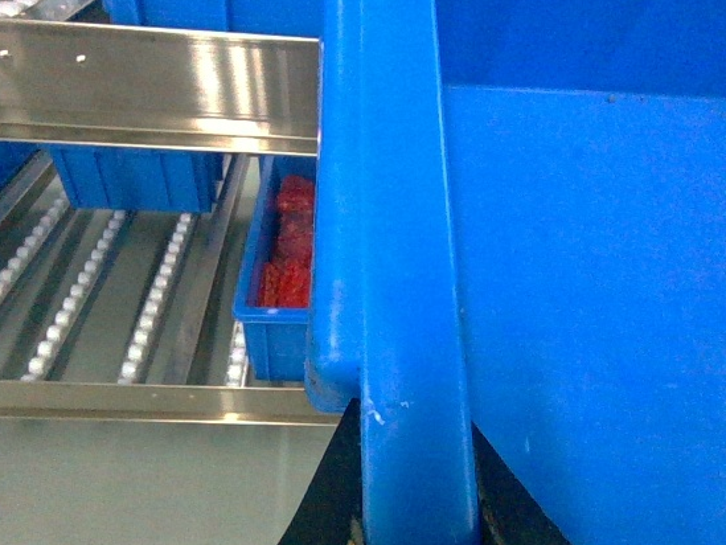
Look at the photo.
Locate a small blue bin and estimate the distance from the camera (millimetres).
(x=277, y=279), 873 millimeters
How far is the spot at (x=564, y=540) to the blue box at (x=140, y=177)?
1108 millimeters.
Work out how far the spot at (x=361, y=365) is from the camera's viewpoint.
73 millimeters.
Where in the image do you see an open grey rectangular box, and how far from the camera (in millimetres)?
Not found.
